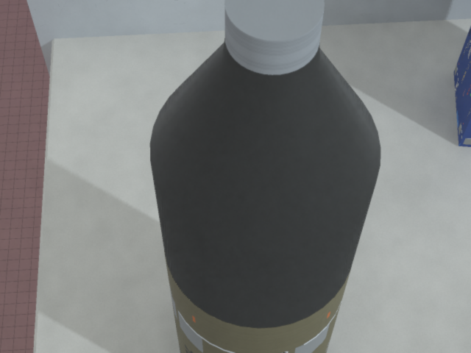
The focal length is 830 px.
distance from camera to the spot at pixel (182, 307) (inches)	15.3
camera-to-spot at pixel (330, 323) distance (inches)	16.0
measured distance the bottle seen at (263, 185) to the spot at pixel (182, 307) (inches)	5.0
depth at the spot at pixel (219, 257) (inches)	12.1
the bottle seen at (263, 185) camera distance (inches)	11.1
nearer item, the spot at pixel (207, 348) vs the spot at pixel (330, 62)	spot at pixel (330, 62)
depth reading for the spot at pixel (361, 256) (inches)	21.7
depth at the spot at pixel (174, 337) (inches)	20.5
